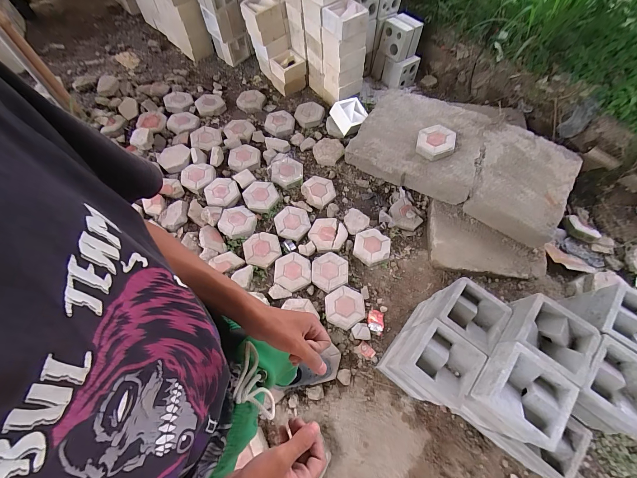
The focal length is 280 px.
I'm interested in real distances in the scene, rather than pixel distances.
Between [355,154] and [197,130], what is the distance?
3.344ft

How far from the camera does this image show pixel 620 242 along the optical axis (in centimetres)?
149.2

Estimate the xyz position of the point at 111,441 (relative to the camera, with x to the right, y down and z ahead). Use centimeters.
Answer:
(-15.5, 15.1, 21.0)

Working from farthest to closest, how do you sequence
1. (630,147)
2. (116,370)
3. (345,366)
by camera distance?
(630,147), (345,366), (116,370)

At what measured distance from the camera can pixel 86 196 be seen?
0.21 meters

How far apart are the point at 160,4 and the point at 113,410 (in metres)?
2.49

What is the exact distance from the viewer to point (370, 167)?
1.69m

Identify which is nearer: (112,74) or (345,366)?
(345,366)

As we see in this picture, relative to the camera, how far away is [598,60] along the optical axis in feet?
4.79

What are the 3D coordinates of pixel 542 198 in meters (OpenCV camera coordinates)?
(1.093, -0.199, 1.365)

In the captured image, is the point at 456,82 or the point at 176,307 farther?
the point at 456,82

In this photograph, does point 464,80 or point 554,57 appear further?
point 464,80

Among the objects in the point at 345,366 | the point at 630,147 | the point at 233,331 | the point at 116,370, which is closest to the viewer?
the point at 116,370

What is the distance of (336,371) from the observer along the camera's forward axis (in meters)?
1.28

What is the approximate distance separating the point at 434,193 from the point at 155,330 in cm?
160.8

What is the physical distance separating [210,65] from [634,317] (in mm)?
2613

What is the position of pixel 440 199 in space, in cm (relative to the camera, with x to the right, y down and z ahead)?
(69.2, -22.4, 158.8)

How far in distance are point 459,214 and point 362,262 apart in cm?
59.2

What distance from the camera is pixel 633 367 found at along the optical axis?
2.679 feet

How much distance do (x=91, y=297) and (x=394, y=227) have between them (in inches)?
61.61

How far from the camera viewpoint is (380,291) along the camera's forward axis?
149.3cm

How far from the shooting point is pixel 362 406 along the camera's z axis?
127.1cm

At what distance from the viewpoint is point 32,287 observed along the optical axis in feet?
0.51
